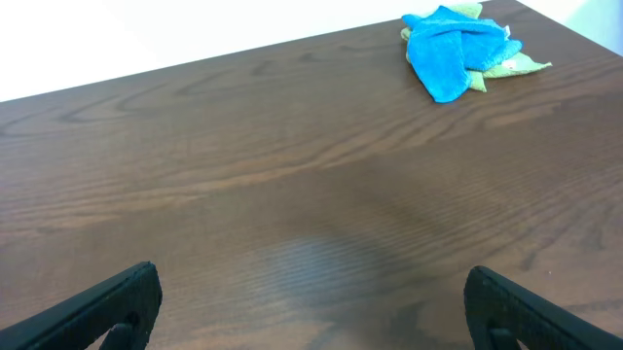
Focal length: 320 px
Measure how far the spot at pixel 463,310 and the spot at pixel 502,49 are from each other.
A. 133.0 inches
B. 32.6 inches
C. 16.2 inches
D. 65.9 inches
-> C
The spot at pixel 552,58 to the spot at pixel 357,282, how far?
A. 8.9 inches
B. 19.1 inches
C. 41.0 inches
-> B
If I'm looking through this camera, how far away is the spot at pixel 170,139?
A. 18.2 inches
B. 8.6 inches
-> A
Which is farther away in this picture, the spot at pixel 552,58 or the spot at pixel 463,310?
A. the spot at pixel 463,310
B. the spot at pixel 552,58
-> B
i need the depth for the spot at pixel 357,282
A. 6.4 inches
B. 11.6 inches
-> B
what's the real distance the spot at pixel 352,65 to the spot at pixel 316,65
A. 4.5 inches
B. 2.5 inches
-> B
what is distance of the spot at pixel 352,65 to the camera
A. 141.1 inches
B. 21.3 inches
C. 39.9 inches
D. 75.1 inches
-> B
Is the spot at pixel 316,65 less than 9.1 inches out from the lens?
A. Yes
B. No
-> B
